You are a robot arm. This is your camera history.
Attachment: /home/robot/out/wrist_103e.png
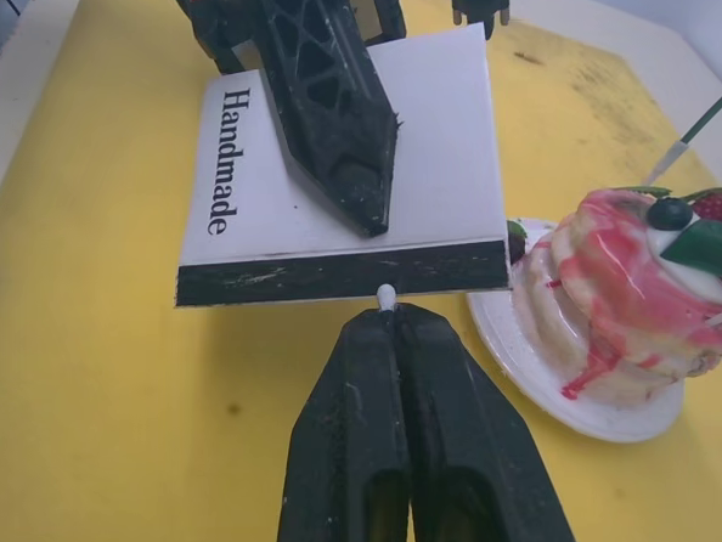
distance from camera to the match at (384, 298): 4.2 in
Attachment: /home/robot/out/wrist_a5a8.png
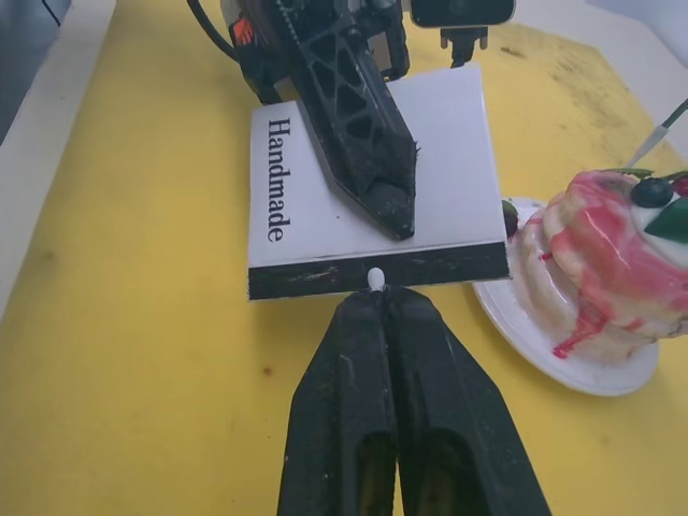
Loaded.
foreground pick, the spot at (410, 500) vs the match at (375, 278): the spot at (410, 500)
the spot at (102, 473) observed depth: 5.1 in
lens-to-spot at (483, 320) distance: 8.5 in
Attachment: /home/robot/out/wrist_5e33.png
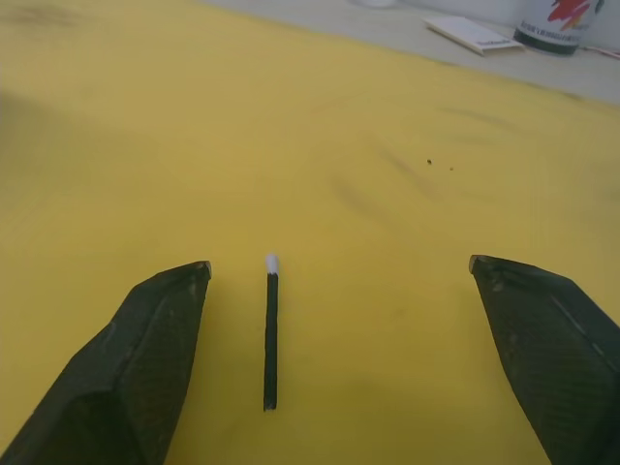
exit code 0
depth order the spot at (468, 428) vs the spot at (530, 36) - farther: the spot at (530, 36)
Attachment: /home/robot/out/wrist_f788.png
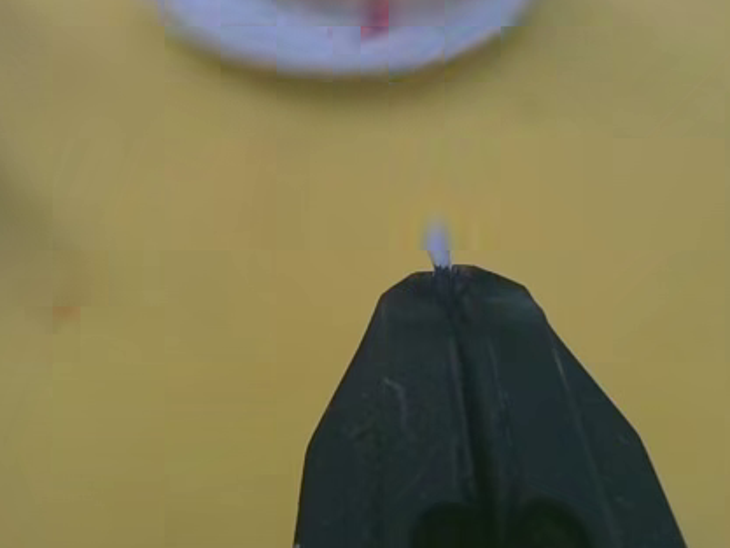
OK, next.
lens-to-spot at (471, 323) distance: 3.0 in
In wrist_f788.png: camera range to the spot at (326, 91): 7.2 in
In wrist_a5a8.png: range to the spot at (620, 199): 7.3 in
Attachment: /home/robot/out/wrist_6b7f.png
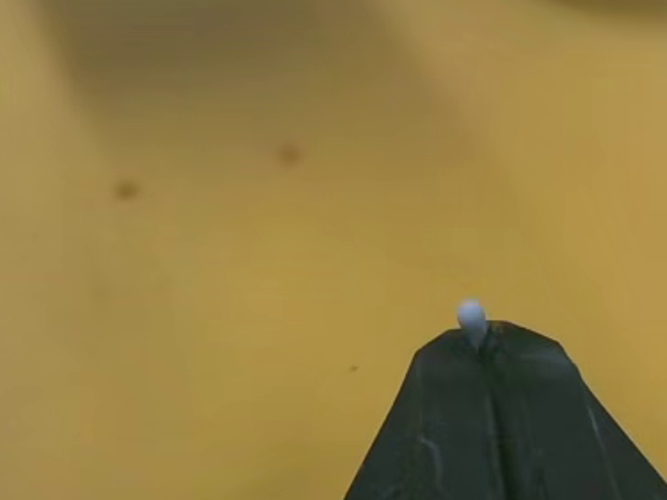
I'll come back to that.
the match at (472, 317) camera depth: 3.8 in
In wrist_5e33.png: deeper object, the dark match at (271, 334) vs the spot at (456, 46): the spot at (456, 46)
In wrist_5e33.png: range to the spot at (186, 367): 3.2 in
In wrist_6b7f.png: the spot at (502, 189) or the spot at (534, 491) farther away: the spot at (502, 189)
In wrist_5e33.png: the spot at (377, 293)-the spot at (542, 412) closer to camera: the spot at (542, 412)
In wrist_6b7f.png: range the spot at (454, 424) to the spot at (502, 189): 3.5 in
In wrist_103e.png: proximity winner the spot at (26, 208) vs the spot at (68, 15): the spot at (26, 208)
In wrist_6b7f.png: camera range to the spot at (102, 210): 6.0 in
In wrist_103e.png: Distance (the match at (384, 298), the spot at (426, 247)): 0.6 in
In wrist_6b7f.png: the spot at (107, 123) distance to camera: 6.4 in
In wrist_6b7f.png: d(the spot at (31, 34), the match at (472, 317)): 5.2 in
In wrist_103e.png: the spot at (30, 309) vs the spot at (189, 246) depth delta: 1.4 in
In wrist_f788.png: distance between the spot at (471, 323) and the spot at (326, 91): 4.8 in
